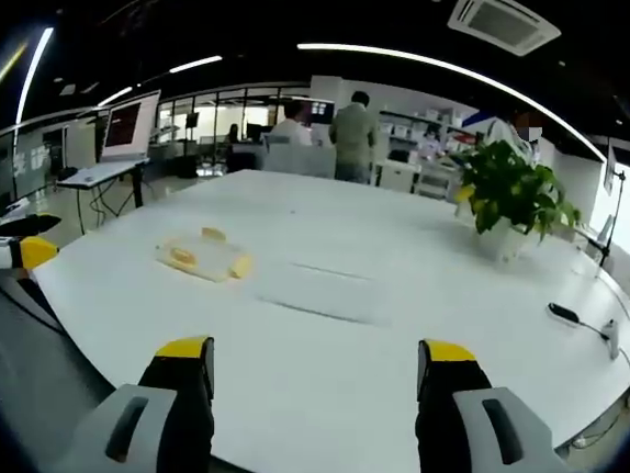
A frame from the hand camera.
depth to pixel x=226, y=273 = 355 mm.
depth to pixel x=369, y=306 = 326 mm.
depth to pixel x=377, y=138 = 2451 mm.
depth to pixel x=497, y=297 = 353 mm.
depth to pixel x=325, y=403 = 183 mm.
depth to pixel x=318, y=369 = 222 mm.
